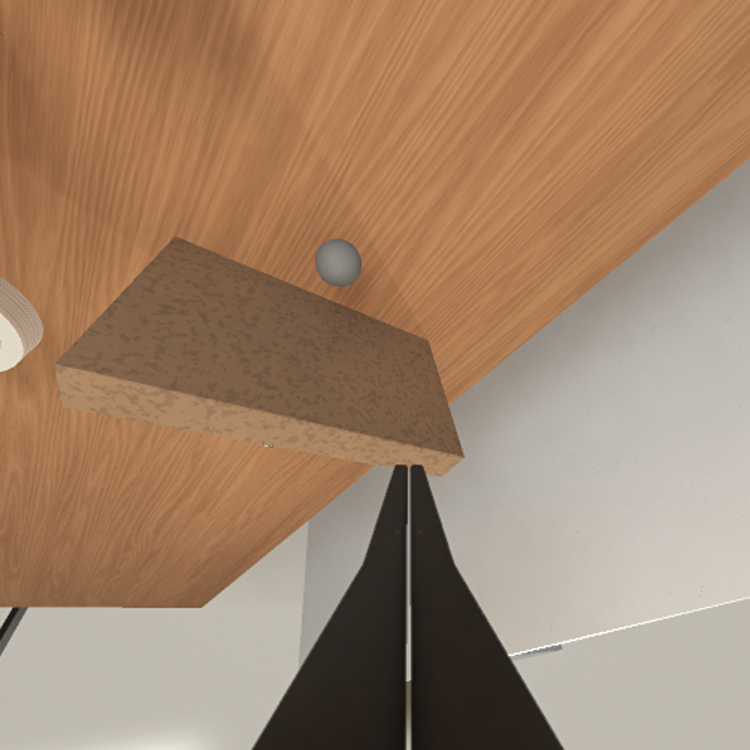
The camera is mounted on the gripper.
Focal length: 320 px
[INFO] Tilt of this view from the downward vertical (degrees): 43
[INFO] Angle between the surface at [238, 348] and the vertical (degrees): 0
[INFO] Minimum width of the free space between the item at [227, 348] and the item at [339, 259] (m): 0.023
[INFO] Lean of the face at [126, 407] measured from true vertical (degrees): 90
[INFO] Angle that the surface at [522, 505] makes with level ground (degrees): 90
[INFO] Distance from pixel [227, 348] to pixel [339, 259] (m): 0.096
